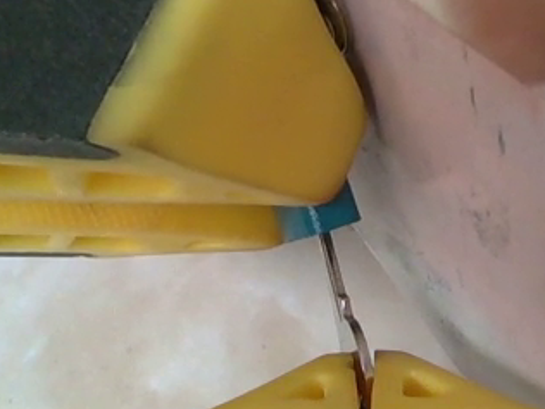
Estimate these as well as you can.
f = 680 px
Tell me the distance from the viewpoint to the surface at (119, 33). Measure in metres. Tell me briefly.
About 0.064m from the camera.
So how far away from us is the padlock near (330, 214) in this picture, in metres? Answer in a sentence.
That's 0.097m.
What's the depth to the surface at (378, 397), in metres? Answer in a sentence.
The depth is 0.078m.
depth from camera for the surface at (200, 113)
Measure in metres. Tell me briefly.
Around 0.068m.
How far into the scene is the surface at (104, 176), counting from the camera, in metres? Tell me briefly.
Roughly 0.079m.
